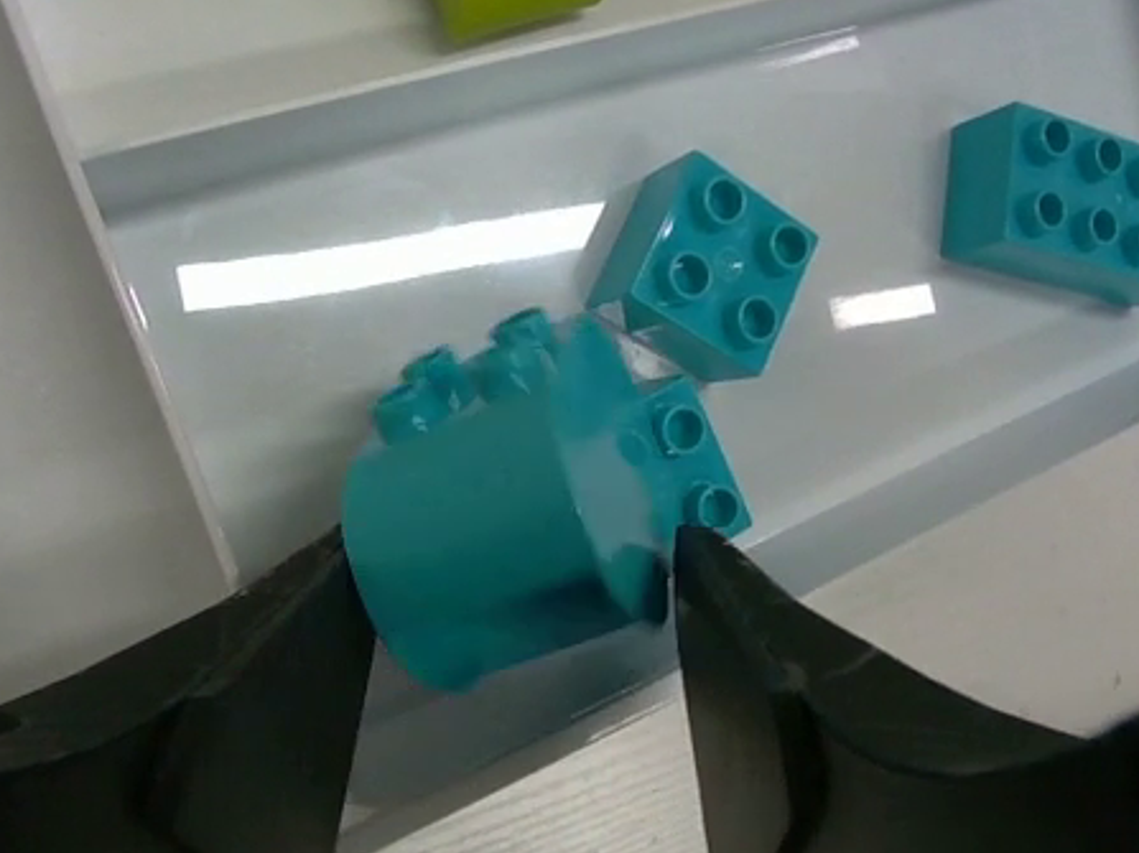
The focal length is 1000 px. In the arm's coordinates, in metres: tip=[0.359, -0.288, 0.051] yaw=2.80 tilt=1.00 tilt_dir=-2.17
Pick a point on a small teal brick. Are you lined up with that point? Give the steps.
Small teal brick: at (1061, 202)
Where the gripper would land if it went straight down: (537, 547)
Error right in the picture ≈ 0.125 m
Error up in the picture ≈ 0.069 m
Picture right, in the arm's axes = (cos(yaw), sin(yaw)) = (cos(2.80), sin(2.80)) = (-0.942, 0.335)
Picture up, in the arm's axes = (-sin(yaw), cos(yaw)) = (-0.335, -0.942)
Move = error right × picture right + error up × picture up = 0.125 × (-0.942, 0.335) + 0.069 × (-0.335, -0.942) = (-0.141, -0.023) m
Goal = tip + move = (0.359, -0.288) + (-0.141, -0.023) = (0.218, -0.311) m
Distance to move = √((-0.141)² + (-0.023)²) = 0.143 m
Lined up (within 0.02 m)? 0.143 ≥ 0.02, so no
